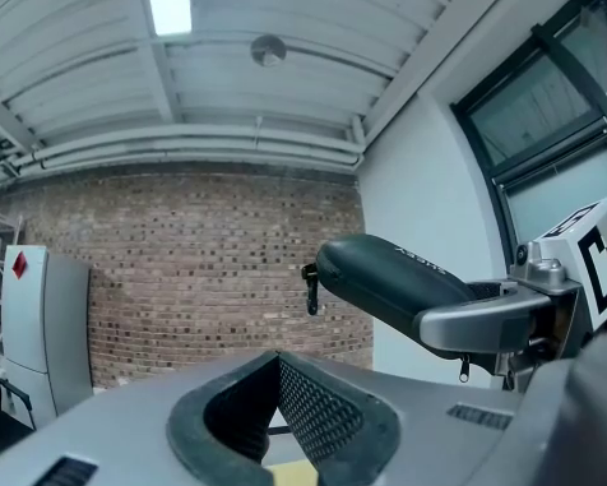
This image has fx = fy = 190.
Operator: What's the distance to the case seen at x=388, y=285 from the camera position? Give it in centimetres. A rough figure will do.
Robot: Approximately 14 centimeters.
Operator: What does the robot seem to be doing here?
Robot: It seems to be handling a dark zippered case.
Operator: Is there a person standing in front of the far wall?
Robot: No, nobody is standing in front of the far wall.
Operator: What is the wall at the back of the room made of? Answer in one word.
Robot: Brick
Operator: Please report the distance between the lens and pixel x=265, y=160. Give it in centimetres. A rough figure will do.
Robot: Approximately 175 centimeters.
